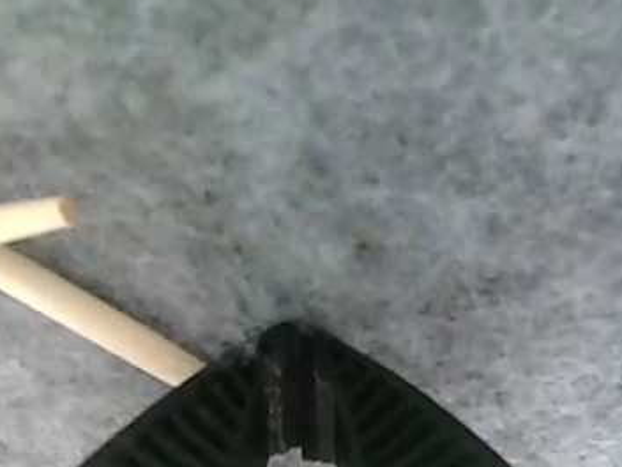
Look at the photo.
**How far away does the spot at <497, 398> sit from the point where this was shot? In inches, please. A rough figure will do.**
5 inches.

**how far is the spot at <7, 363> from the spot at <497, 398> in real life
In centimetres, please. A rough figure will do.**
8 centimetres.

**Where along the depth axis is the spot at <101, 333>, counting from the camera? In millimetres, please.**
118 millimetres.

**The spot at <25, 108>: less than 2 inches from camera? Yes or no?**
No.

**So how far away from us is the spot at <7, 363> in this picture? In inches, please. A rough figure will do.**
5 inches.

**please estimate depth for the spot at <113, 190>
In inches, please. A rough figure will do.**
4 inches.

